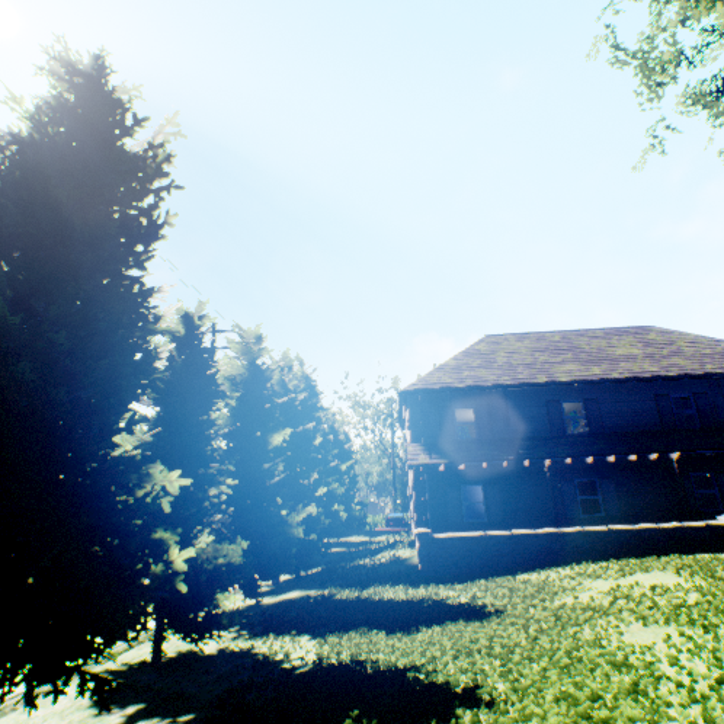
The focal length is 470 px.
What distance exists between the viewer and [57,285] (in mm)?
8069

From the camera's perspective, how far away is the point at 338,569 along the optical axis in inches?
836

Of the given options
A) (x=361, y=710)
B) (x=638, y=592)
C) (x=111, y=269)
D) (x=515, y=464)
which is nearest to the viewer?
(x=361, y=710)

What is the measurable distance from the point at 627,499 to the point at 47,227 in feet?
73.1

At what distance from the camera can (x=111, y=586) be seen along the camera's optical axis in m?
7.71

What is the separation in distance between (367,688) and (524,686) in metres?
2.63

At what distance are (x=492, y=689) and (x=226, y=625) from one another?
7972 mm

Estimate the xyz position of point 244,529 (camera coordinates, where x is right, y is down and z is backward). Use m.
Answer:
(-4.11, 5.93, -16.92)

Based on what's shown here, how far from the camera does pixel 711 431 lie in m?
20.3

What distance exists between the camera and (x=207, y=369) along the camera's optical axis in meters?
13.1

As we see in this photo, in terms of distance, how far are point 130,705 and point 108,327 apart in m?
7.03

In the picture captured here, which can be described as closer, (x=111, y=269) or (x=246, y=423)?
(x=111, y=269)

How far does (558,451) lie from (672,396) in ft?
21.1

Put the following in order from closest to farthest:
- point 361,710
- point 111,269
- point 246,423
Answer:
point 361,710 → point 111,269 → point 246,423

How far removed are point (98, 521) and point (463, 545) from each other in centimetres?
1181

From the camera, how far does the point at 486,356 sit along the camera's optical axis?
24.9 meters

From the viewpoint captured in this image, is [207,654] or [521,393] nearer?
[207,654]

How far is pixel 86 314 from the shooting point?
301 inches

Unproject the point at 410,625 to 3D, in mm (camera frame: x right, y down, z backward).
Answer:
(1137, 5983, -10783)

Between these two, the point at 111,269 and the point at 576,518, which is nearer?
the point at 111,269

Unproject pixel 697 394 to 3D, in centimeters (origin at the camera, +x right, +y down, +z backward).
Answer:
(1552, 149, -2100)

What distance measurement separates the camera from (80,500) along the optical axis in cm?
687

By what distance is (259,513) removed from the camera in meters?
16.9
